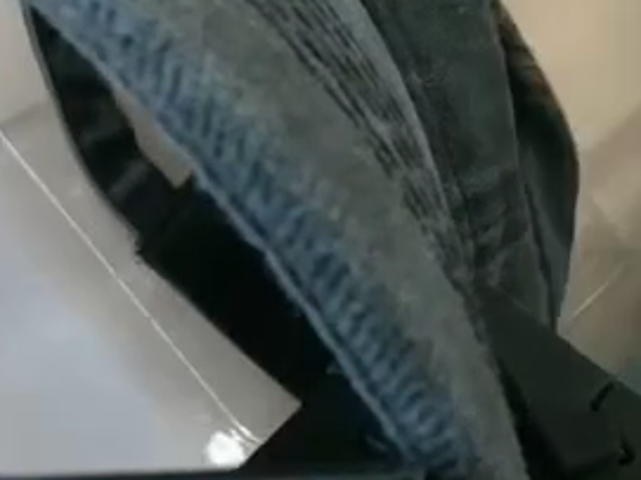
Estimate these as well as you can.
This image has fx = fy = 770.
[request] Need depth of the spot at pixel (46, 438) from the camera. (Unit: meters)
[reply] 0.216
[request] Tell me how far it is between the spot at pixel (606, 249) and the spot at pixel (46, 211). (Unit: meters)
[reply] 0.172
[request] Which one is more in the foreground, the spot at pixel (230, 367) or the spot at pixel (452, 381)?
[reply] spot at pixel (452, 381)
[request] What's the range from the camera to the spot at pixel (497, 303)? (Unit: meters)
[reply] 0.096
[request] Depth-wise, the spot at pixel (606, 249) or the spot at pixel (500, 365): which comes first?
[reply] spot at pixel (500, 365)
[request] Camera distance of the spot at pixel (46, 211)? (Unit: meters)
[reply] 0.214
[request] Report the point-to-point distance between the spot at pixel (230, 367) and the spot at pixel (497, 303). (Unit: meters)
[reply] 0.140
